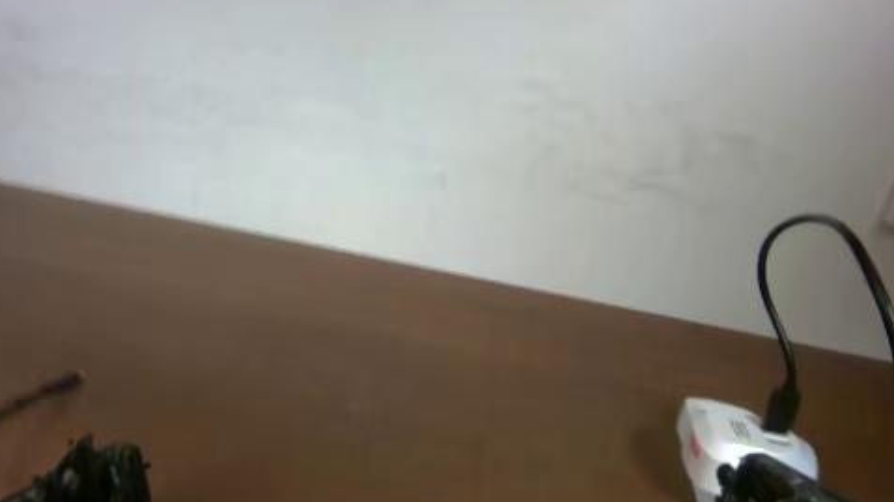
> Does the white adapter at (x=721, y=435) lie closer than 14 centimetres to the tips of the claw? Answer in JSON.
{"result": false}
